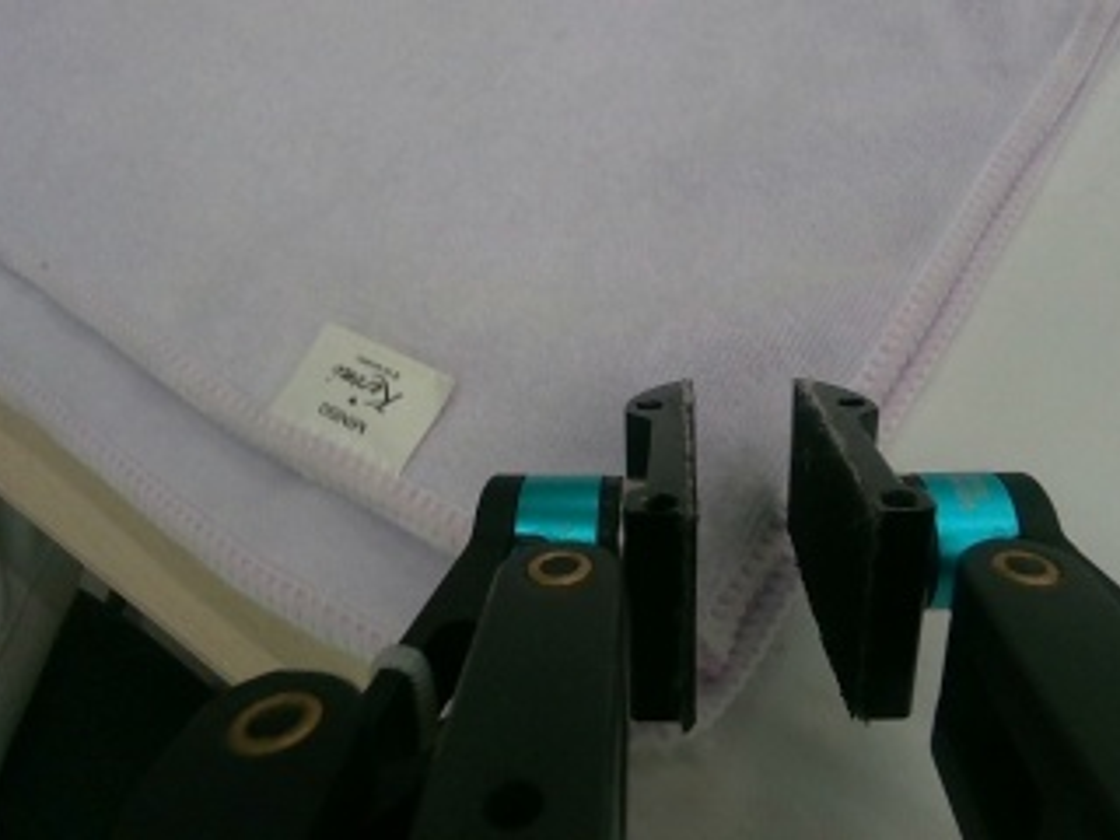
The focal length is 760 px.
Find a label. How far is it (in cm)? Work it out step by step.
Location: (362, 397)
Endpoints: (335, 447), (390, 350)
Size in pixels = √((390 - 335)² + (447 - 350)²) = 112 px
True size ≈ 2.1 cm
Distance from the camera = focal length × true size / size in pixels = 760 × 2.1 / 112 = 14.2 cm
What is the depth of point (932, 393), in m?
0.128
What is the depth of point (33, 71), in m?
0.202
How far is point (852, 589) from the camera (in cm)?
7.7
